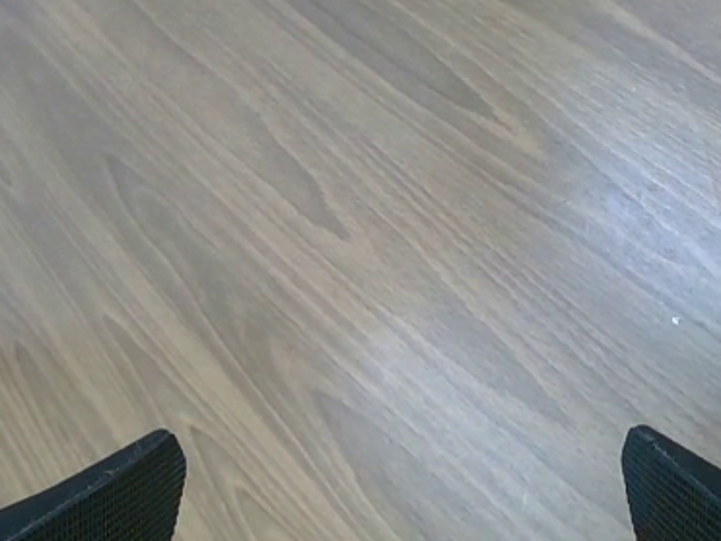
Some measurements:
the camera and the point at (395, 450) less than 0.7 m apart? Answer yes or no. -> yes
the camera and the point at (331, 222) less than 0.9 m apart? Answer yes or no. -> yes
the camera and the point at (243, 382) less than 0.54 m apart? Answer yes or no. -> yes
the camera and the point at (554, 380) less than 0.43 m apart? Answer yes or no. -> yes
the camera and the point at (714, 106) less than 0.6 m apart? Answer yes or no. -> yes
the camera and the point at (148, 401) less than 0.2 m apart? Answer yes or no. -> no
